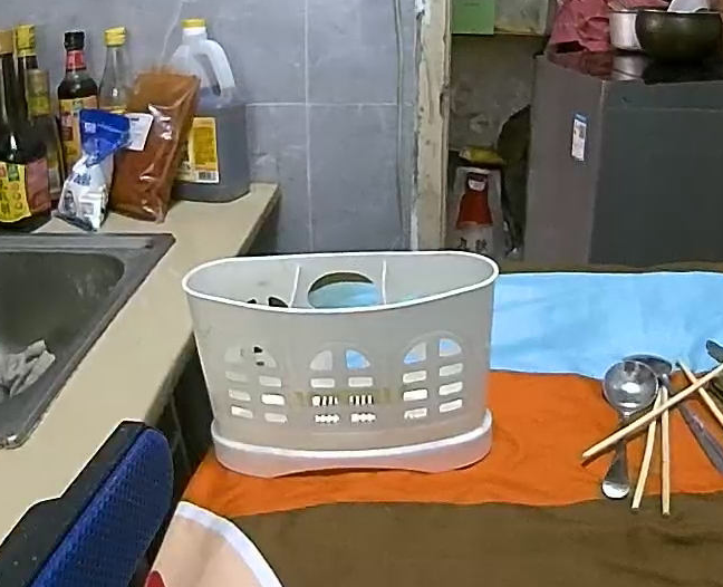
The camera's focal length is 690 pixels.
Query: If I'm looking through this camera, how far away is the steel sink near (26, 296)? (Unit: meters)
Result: 0.822 m
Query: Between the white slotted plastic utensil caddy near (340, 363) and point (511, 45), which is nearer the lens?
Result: the white slotted plastic utensil caddy near (340, 363)
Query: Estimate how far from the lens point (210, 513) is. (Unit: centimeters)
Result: 41.1 cm
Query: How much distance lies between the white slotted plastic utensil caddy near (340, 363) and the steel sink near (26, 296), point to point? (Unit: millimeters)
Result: 606 mm
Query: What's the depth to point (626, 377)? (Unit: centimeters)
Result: 50.1 cm
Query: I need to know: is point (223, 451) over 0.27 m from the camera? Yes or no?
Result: yes
